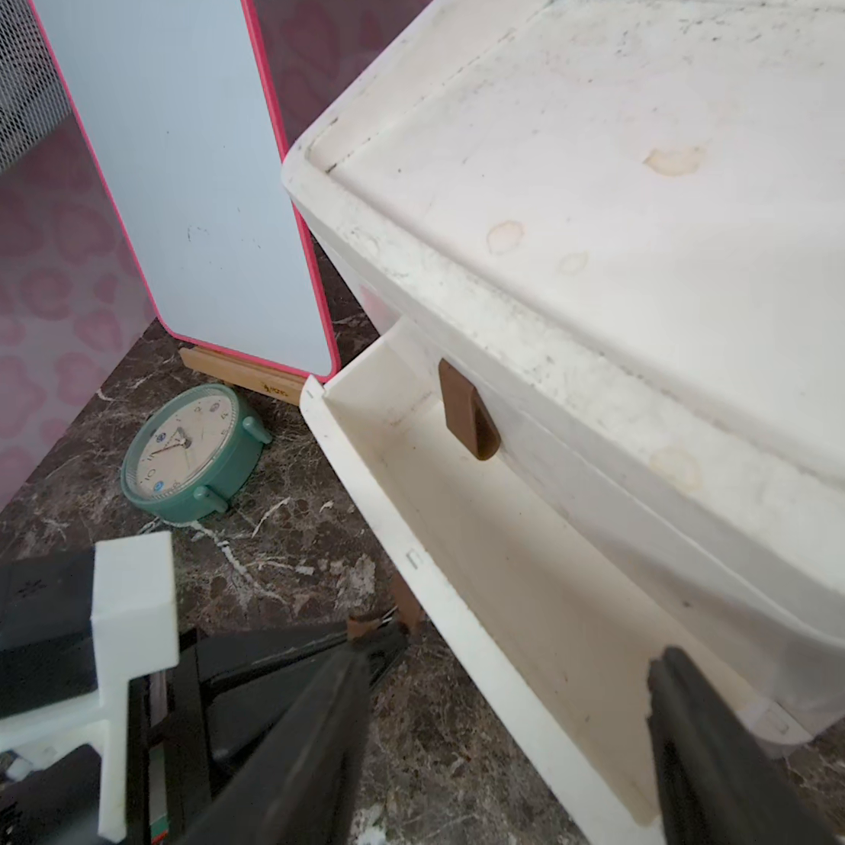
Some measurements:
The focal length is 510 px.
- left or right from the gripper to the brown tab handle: left
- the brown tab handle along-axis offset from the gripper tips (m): 0.10
